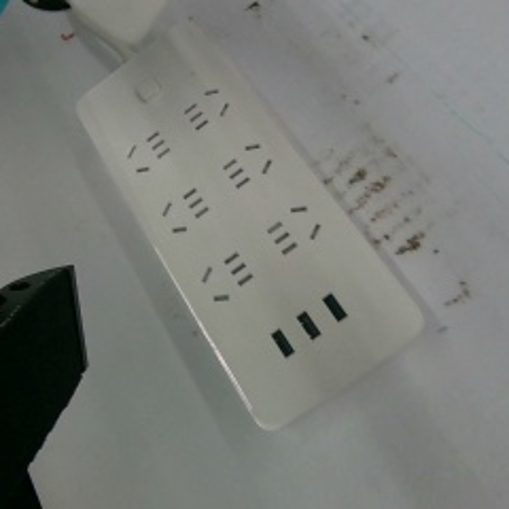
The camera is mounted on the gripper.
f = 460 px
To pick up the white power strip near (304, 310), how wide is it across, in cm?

About 8.5 cm

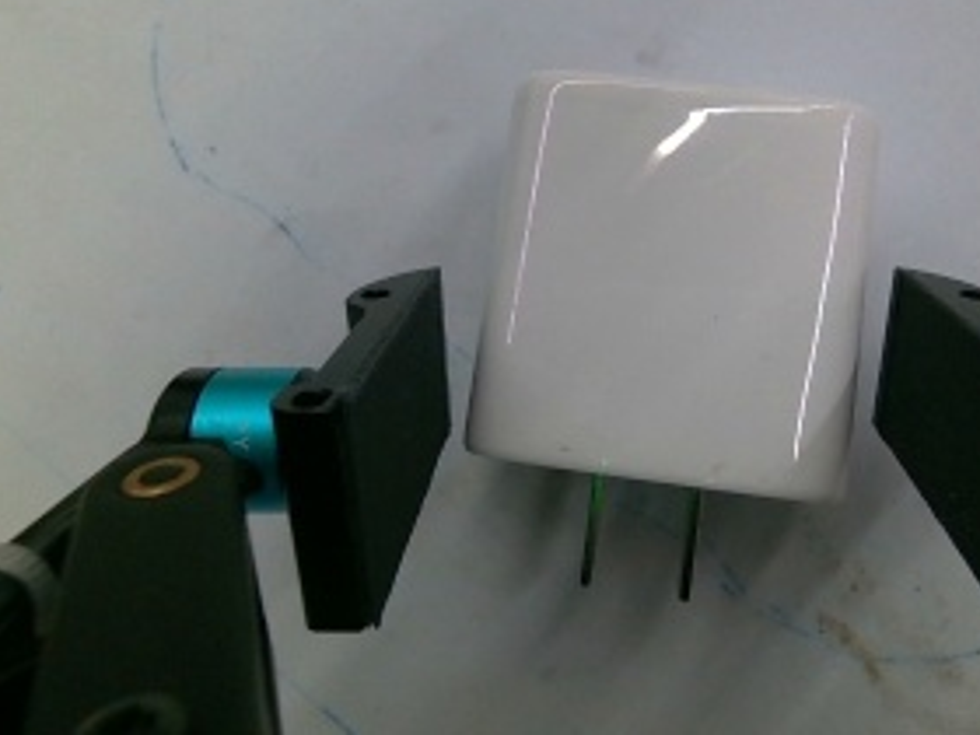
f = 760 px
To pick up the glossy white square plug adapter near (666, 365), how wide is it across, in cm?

About 4.5 cm

